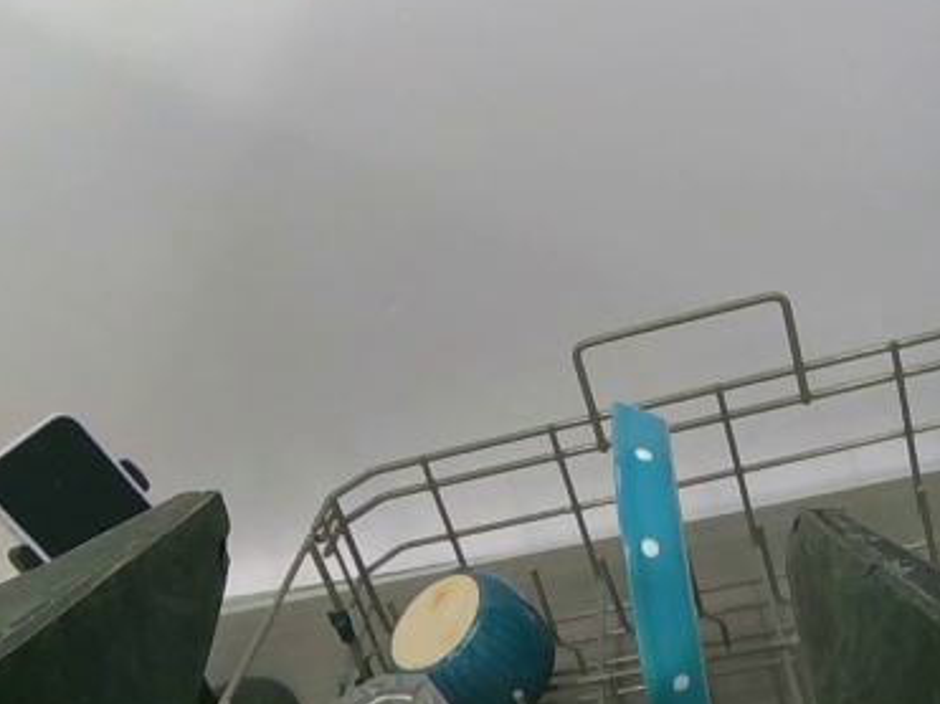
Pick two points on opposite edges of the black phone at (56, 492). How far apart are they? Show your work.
True size ≈ 7.0 cm
Edges: (10, 525), (110, 455)
Size in the image = sqrt((110 - 10)^2 + (525 - 455)^2) = 122 px
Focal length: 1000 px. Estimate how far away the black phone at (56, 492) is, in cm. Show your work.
Distance = focal length * true size / size in the image = 1000 * 7.0 / 122 = 57.4 cm
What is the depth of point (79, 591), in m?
0.10
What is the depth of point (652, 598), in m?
0.40
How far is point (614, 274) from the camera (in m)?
0.74
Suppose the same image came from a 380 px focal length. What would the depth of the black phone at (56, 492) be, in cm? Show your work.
Distance = focal length * true size / size in the image = 380 * 7.0 / 122 = 21.8 cm
